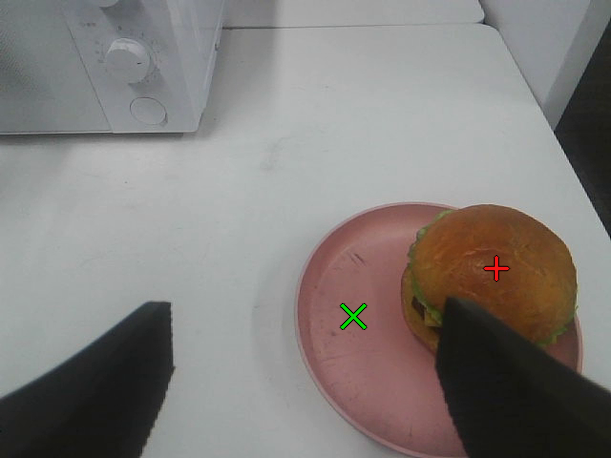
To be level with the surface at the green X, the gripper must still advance 224 millimeters.
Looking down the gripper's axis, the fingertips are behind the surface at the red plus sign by 162 millimeters.
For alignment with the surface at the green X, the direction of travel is right.
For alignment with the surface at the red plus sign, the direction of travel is right.
